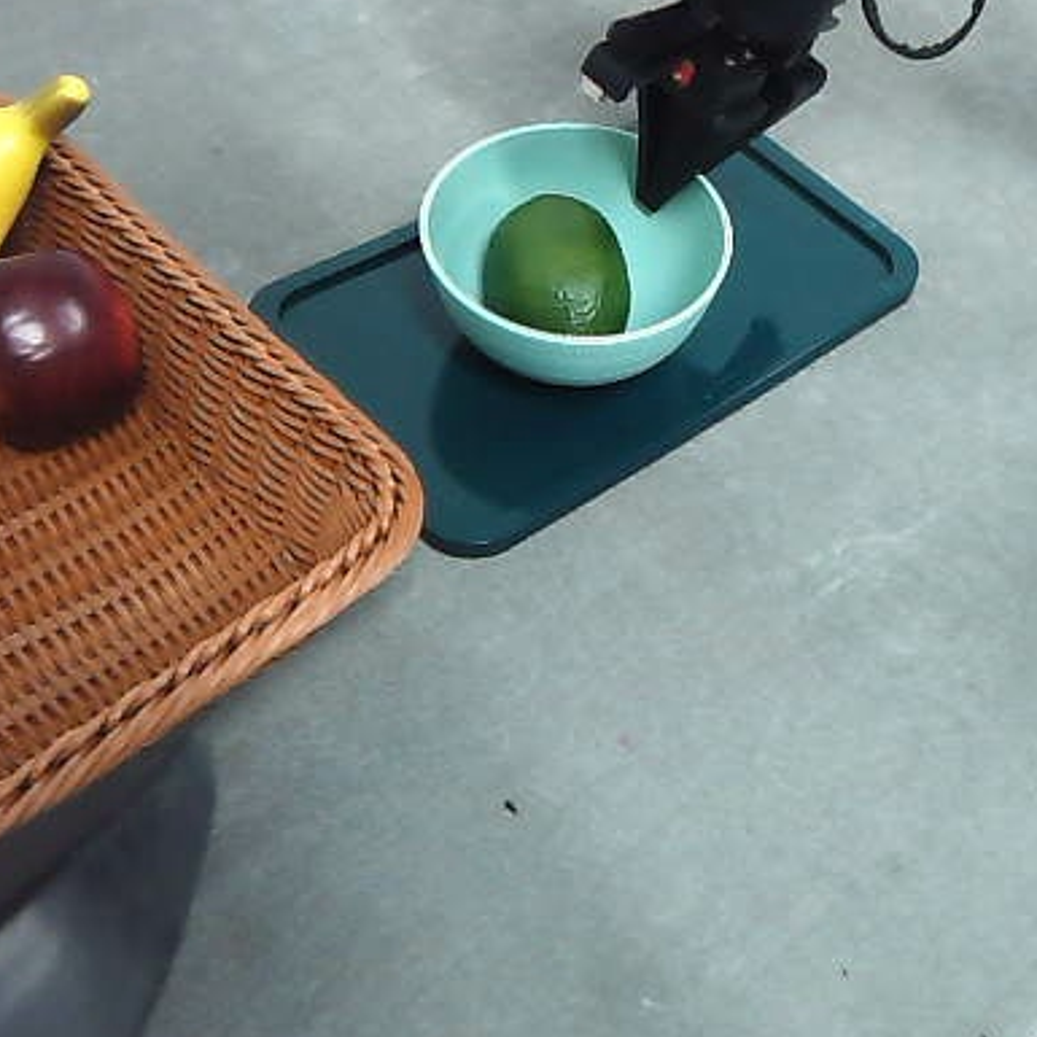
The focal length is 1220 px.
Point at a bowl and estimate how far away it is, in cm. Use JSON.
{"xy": [674, 246], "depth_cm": 51.0}
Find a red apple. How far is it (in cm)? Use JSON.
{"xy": [33, 327], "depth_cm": 40.7}
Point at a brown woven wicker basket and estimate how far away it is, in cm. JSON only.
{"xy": [117, 577], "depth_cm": 41.7}
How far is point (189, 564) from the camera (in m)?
0.424
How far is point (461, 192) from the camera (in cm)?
49.4
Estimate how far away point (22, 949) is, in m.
0.091
